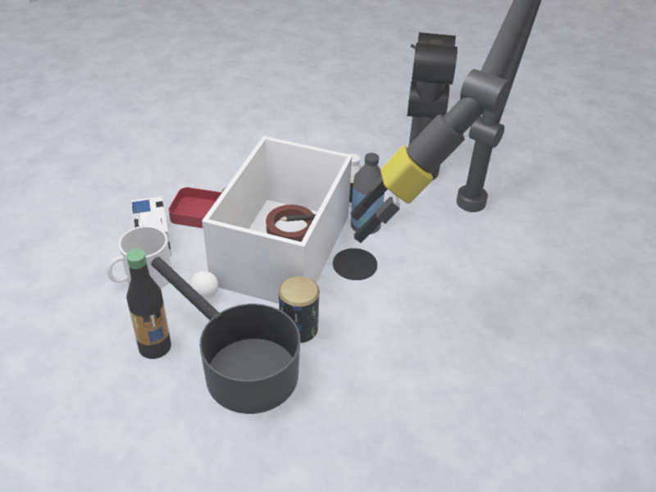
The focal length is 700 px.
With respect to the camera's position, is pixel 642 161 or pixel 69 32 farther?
pixel 69 32

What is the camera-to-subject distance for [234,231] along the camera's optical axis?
4.197ft

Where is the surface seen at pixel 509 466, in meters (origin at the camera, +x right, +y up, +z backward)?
(0.293, -0.357, -1.126)

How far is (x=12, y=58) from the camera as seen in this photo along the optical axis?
2.060 meters

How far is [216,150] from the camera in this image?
1.749 m

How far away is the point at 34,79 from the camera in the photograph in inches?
77.83

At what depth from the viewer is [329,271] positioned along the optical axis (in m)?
1.444

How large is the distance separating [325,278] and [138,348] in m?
0.395

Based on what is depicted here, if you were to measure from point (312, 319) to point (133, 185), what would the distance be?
24.72 inches

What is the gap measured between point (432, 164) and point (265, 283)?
17.24 inches

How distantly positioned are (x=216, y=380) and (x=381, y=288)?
41.9 centimetres

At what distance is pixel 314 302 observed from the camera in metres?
1.237

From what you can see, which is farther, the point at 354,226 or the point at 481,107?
the point at 354,226

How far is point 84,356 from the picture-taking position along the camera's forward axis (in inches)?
49.65

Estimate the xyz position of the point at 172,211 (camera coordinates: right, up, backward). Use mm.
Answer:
(-347, 76, -1554)

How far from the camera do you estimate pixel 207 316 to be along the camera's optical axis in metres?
1.224

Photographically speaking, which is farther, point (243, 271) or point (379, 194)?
point (243, 271)
